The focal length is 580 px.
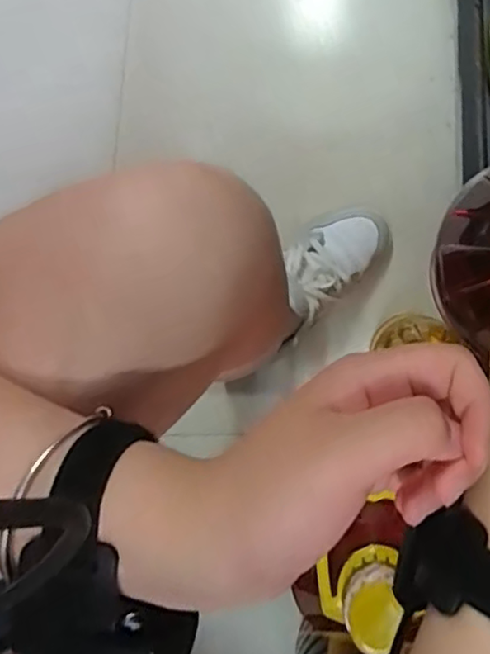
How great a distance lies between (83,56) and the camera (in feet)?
2.86

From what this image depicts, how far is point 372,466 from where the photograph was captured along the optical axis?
0.707ft

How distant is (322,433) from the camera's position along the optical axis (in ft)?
0.75

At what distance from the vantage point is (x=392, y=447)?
0.21m

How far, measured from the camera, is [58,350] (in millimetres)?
299

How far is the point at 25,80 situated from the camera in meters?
0.89

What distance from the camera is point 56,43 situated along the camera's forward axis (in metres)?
0.88

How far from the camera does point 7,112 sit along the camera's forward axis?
90.1 centimetres

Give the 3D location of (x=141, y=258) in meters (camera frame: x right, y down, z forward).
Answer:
(-0.046, -0.035, 0.287)

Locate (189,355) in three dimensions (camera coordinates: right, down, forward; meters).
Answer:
(-0.024, 0.009, 0.316)

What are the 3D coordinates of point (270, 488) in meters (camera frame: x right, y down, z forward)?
(0.012, 0.051, 0.227)

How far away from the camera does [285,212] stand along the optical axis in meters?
0.83
